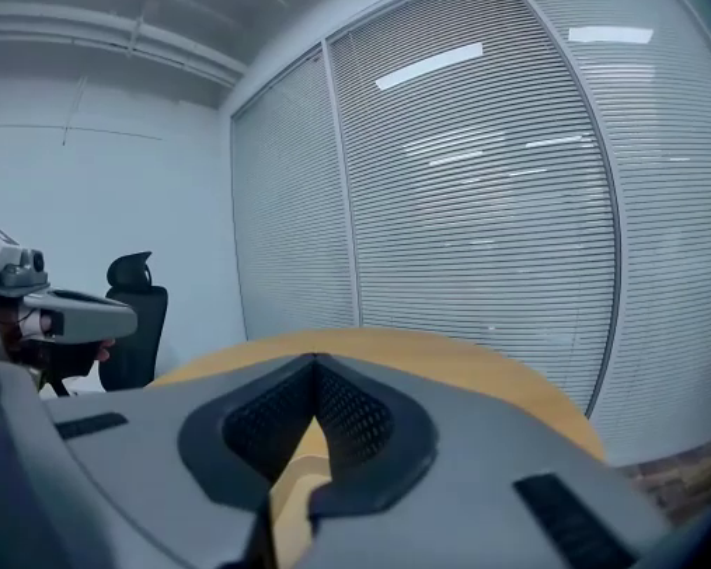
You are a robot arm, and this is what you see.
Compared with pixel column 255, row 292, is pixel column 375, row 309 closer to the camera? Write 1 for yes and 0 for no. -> 1
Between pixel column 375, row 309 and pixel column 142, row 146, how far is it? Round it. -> Around 82 in.
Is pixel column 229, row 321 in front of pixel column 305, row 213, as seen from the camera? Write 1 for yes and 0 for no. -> 0
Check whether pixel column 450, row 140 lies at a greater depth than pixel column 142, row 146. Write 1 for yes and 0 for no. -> 0
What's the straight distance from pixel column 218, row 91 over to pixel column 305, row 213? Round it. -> Around 77 in.
